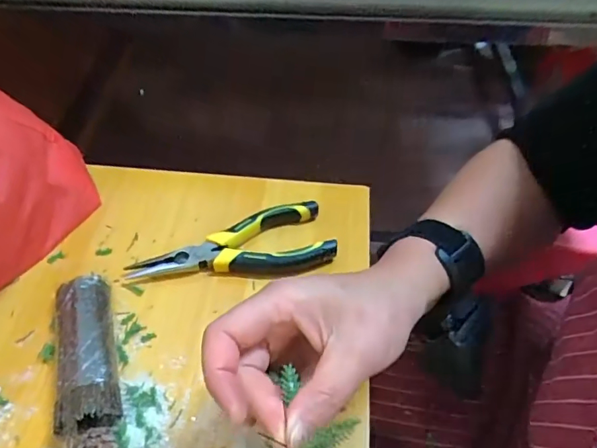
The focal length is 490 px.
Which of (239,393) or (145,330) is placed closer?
(239,393)

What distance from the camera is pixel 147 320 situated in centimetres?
35.2

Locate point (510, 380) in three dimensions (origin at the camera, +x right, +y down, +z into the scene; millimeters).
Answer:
(151, 111, 347)

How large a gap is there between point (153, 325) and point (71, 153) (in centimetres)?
18.6

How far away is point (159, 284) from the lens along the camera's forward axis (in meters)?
0.373

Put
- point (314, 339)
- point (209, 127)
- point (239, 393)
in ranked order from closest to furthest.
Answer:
1. point (239, 393)
2. point (314, 339)
3. point (209, 127)

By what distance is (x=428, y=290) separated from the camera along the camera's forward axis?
0.873 feet

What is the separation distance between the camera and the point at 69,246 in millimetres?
396

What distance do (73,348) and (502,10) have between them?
0.585m

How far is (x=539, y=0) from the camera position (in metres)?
0.613

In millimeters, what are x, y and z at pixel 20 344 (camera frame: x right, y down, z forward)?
(-195, 85, 339)

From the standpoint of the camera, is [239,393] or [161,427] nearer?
[239,393]

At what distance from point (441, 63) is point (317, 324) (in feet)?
1.616

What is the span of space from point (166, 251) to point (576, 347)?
291 millimetres

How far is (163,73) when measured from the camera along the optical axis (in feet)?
2.234

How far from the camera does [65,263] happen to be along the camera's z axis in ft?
1.272

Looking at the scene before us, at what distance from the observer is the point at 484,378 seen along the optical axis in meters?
0.353

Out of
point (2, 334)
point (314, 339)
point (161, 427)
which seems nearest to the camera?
point (314, 339)

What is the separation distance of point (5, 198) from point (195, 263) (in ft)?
0.453

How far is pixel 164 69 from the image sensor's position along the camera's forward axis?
0.671m

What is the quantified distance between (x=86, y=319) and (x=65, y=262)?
8.5 cm

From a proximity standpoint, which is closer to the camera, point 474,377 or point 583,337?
point 583,337

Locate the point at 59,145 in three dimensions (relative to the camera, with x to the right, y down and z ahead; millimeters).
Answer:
(-207, -67, 419)
